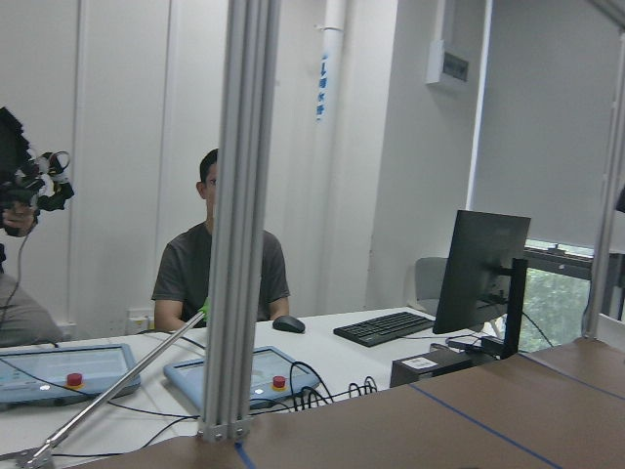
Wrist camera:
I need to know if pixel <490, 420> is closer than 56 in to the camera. yes
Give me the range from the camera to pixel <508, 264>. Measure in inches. 53 in
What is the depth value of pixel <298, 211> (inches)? 111 in
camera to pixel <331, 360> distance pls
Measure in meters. 1.22 m
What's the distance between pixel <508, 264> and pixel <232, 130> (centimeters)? 106 cm
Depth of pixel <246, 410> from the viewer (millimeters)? 638 mm
